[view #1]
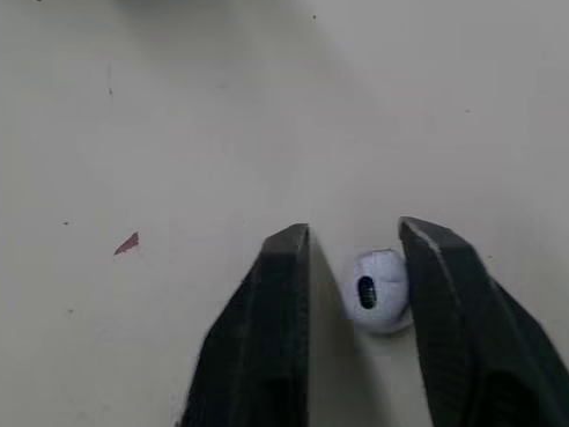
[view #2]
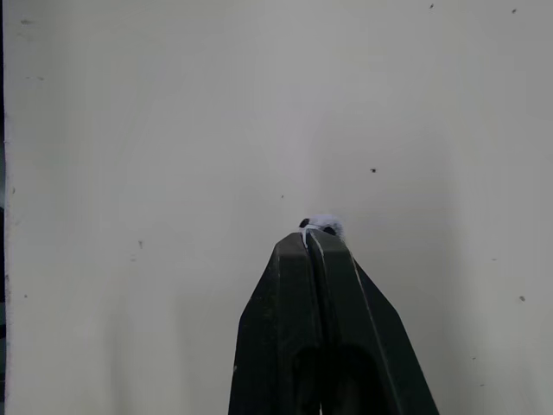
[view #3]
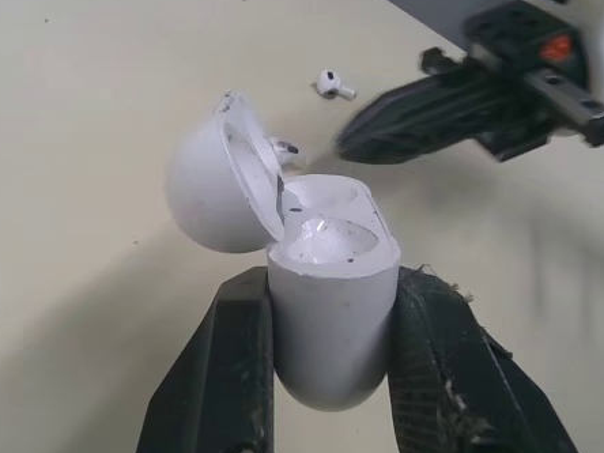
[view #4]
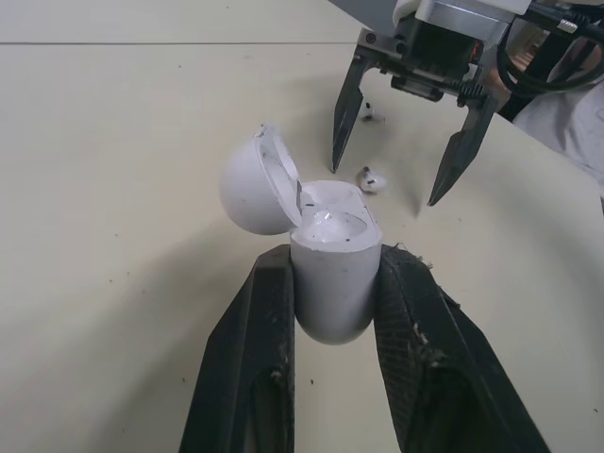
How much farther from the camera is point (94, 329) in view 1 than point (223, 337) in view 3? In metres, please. 0.033 meters
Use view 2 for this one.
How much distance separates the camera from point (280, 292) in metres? 0.067 meters
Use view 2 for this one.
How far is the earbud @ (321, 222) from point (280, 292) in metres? 0.056 meters
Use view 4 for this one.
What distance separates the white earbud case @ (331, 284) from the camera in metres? 0.078 meters
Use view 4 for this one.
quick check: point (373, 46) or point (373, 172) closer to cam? point (373, 46)
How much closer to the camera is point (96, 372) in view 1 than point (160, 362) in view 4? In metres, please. 0.025 meters
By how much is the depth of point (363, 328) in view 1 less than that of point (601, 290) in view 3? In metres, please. 0.216 meters
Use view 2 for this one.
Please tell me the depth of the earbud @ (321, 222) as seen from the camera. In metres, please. 0.120 meters
